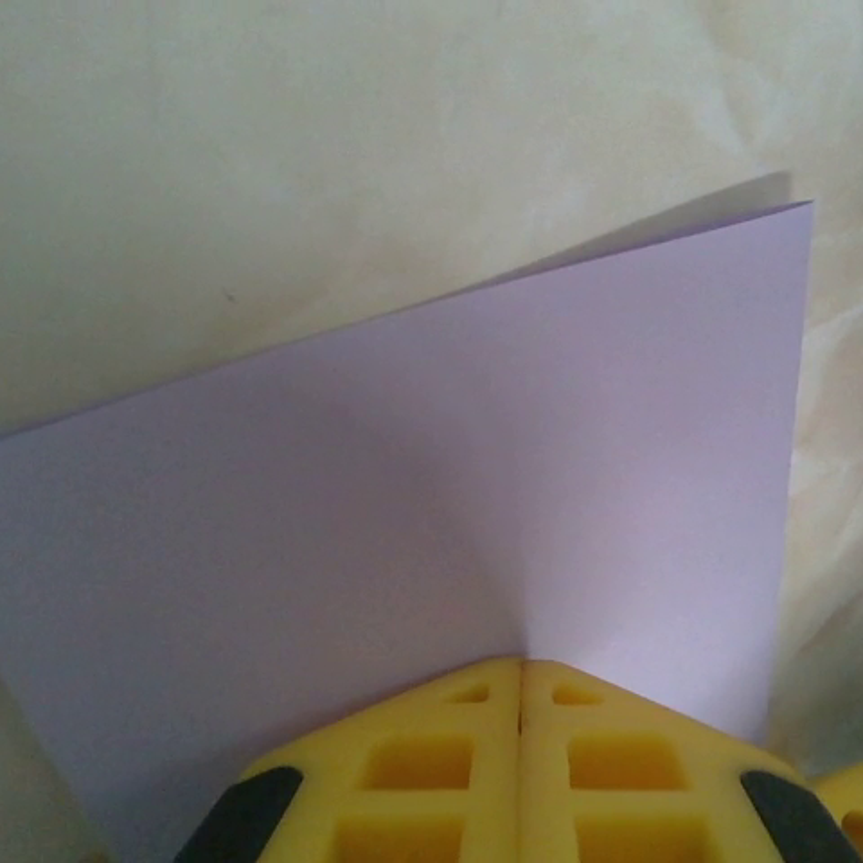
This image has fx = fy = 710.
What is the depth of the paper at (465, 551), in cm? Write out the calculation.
Real size ≈ 10.3 cm
Edges: (0, 671), (787, 468)
Size in the image = √((787 − 0)² + (671 − 468)²) = 813 px
Depth = focal length × real size / size in the image = 710 × 10.3 / 813 = 9.0 cm
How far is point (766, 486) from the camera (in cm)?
11.2
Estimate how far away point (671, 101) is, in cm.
7.7
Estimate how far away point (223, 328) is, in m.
0.06
